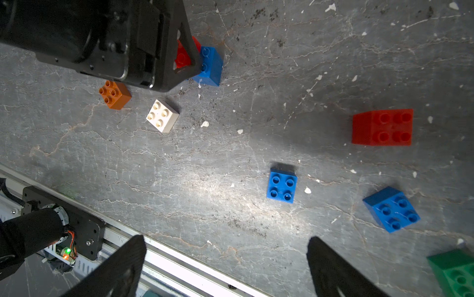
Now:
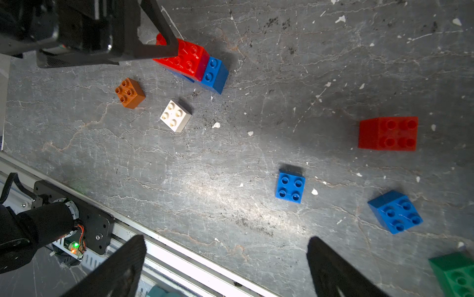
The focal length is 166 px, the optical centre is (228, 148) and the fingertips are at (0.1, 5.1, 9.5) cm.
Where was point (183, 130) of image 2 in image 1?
[171, 130]
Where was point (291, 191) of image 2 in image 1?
[283, 191]
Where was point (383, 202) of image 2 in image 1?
[378, 199]
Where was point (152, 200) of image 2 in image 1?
[142, 203]
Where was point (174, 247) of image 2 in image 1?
[167, 251]
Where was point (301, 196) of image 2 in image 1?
[293, 195]
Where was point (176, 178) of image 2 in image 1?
[166, 180]
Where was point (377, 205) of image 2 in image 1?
[372, 203]
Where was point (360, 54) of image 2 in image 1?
[352, 44]
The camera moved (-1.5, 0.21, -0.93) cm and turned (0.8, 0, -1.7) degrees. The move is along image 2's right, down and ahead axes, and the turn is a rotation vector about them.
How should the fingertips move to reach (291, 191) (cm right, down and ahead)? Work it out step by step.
Same point in image 1: (283, 191)
Lens distortion: small
With the camera's turn undone = (283, 191) rotated by (-0.8, 0, 1.7) degrees = (282, 195)
Shift in x = 282 - 291 = -9 px, too small to triangulate
Estimated depth ≈ 20.9 cm
Right of the camera ≈ 8.0 cm
Down from the camera ≈ 5.0 cm
From the fingertips = (right, down, depth) - fingertips = (8.0, 5.0, 20.9) - (0.1, 5.1, 9.5) = (7.9, -0.1, 11.4) cm
Would the fingertips close on that exact spot? no
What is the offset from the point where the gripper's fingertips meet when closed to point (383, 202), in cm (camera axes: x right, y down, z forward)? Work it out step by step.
Same point in image 1: (378, 199)
Lens distortion: small
With the camera's turn undone = (378, 199) rotated by (-0.8, 0, 1.7) degrees = (377, 206)
Shift in x = 377 - 383 = -6 px, too small to triangulate
Estimated depth ≈ 19.1 cm
Right of the camera ≈ 17.8 cm
Down from the camera ≈ 5.7 cm
From the fingertips = (right, down, depth) - fingertips = (17.8, 5.7, 19.1) - (0.1, 5.1, 9.5) = (17.7, 0.6, 9.6) cm
Would the fingertips close on that exact spot? no
